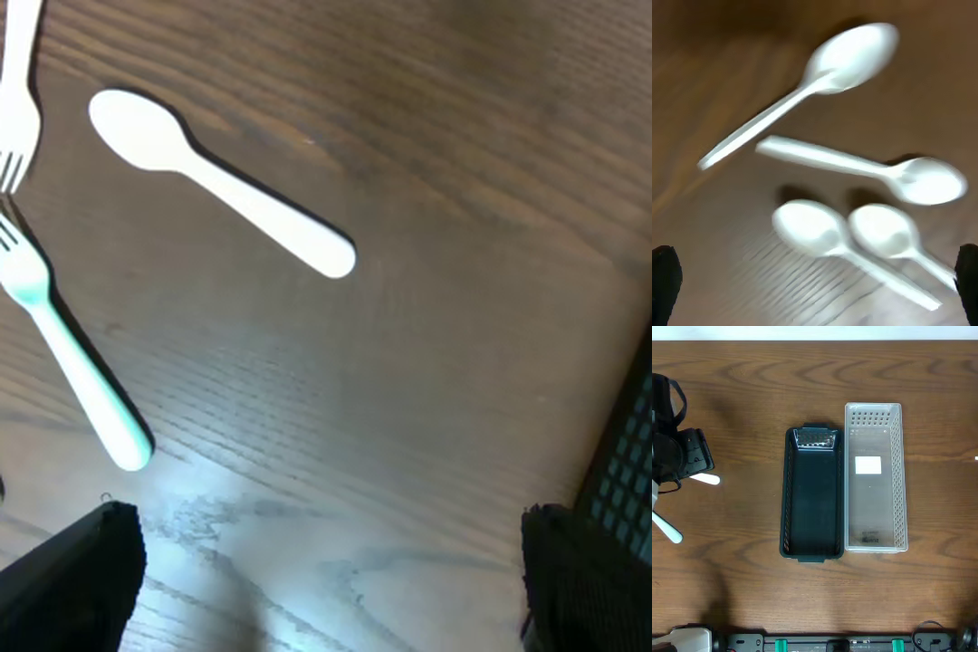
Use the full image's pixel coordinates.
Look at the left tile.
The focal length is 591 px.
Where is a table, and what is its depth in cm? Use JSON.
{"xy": [504, 254], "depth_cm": 32.7}
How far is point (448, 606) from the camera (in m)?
0.341
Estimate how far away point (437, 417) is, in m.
0.333
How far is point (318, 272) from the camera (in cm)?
32.5
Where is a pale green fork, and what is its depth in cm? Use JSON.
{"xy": [62, 354], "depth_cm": 32.0}
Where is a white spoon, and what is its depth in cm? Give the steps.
Position in the image: (226, 182)
Opposite edges: (93, 96), (345, 276)
Span in pixels = √((345 − 93)² + (276 − 96)²) = 310 px
Real span ≈ 16.5 cm
Distance = focal length × real span ÷ span in pixels = 591 × 16.5 ÷ 310 = 31.5 cm
